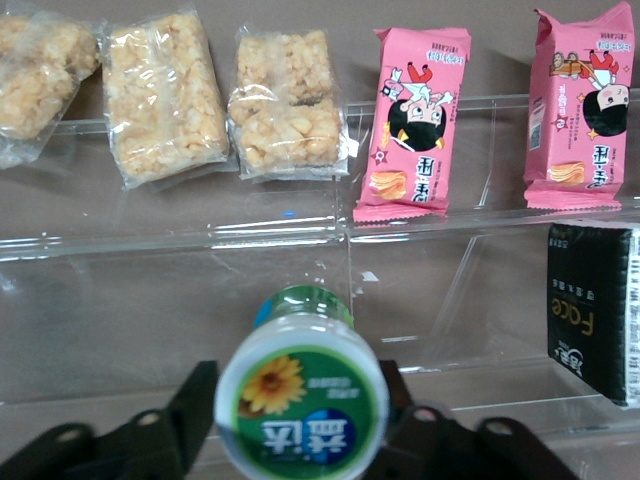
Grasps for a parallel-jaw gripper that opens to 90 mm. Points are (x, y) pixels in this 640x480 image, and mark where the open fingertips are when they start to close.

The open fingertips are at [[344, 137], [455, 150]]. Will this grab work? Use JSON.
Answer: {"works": true}

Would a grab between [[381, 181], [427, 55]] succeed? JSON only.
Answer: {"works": false, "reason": "too_narrow"}

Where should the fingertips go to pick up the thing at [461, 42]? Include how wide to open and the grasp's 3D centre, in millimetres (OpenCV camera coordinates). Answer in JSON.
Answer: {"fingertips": [[349, 127], [454, 142]], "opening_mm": 69, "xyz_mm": [50, -68, 249]}

